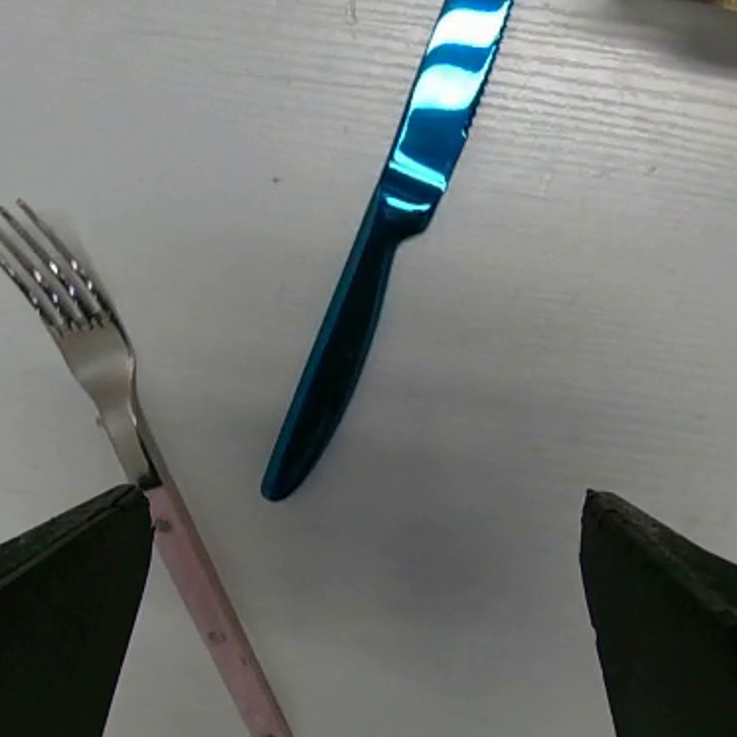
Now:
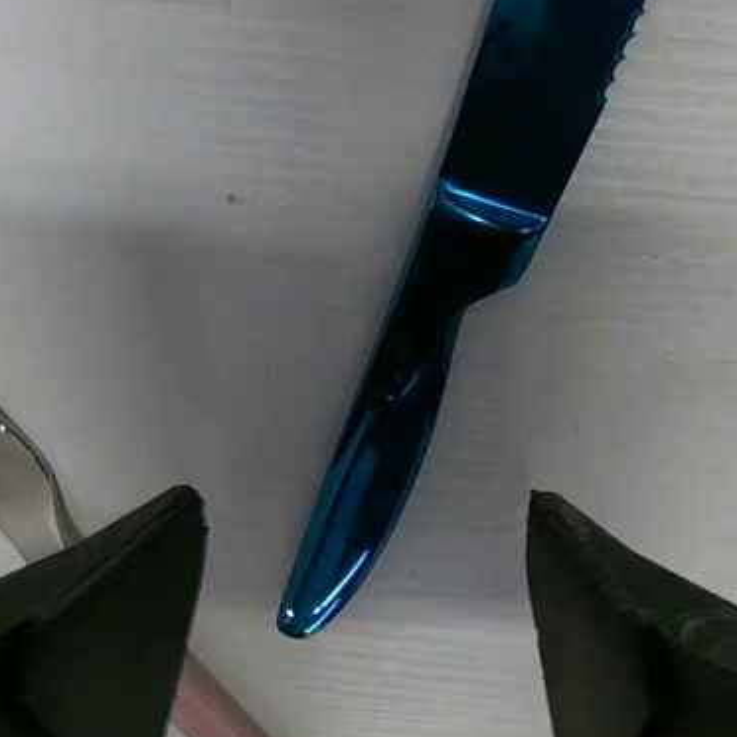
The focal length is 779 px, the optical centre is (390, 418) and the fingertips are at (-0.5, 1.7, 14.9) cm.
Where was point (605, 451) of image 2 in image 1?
[482, 360]
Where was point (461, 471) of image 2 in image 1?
[393, 372]
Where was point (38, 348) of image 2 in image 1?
[147, 264]
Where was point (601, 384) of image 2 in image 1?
[477, 310]
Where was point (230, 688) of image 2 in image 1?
[211, 552]
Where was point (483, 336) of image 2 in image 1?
[408, 275]
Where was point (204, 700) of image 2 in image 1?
[194, 551]
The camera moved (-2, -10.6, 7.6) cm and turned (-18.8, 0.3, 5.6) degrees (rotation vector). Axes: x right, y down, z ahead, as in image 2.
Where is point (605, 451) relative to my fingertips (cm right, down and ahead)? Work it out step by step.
Same point in image 1: (482, 360)
Lens distortion: small
Without the rotation = (482, 360) rotated by (18.8, -0.3, -5.6) degrees = (466, 77)
Parallax in y = 77 − 451 = -374 px
Pixels from centre = 77 − 418 = -341 px
Depth = (focal length × move down − pixels from centre × move ahead) / parallax = (779 × (-10.6) − (-341) × 7.6) / (-374) = (-8257.4 − (-2591.6)) / (-374) = -5665.8 / (-374) = 15.1 cm
Right of the camera = (x − centre x) × depth / focal length = (605 − 390) × 15.1 / 779 = 4.2 cm
Down from the camera = (y − centre y) × depth / focal length = (451 − 418) × 15.1 / 779 = 0.6 cm
Offset = (right, down, depth) − fingertips = (4.2, 0.6, 15.1) − (-0.5, 1.7, 14.9) = (4.7, -1.1, 0.2) cm
Between the fingers? maybe
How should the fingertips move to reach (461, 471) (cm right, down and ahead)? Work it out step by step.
Same point in image 1: (393, 372)
Lens distortion: small
Without the rotation = (393, 372) rotated by (18.8, -0.3, -5.6) degrees = (371, 101)
Parallax in y = 101 − 471 = -370 px
Pixels from centre = 101 − 418 = -317 px
Depth = (focal length × move down − pixels from centre × move ahead) / parallax = (779 × (-10.6) − (-317) × 7.6) / (-370) = (-8257.4 − (-2409.2)) / (-370) = -5848.2 / (-370) = 15.8 cm
Right of the camera = (x − centre x) × depth / focal length = (461 − 390) × 15.8 / 779 = 1.4 cm
Down from the camera = (y − centre y) × depth / focal length = (471 − 418) × 15.8 / 779 = 1.1 cm
Offset = (right, down, depth) − fingertips = (1.4, 1.1, 15.8) − (-0.5, 1.7, 14.9) = (1.9, -0.6, 0.9) cm
Between the fingers? maybe
